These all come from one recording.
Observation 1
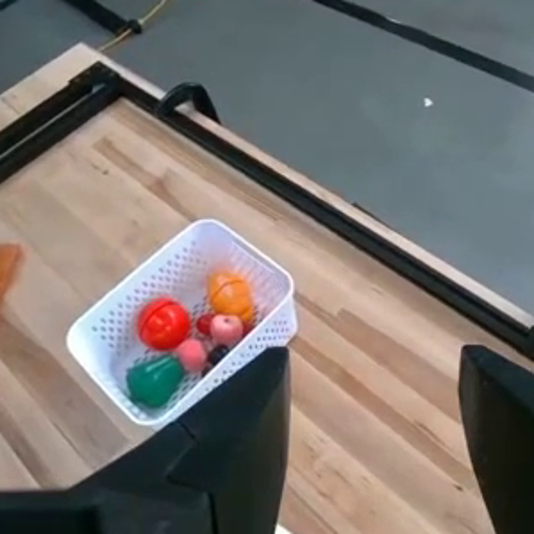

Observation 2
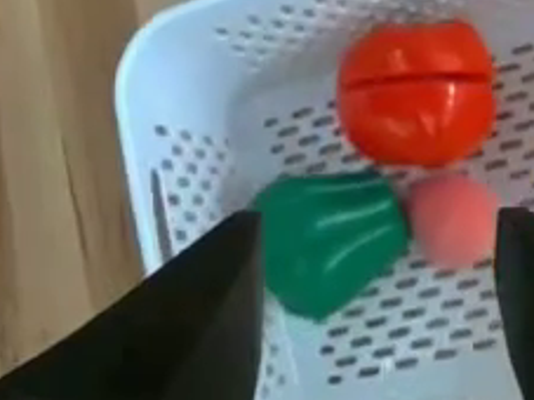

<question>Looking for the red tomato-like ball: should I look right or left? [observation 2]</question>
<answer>right</answer>
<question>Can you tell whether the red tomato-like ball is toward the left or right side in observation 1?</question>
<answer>left</answer>
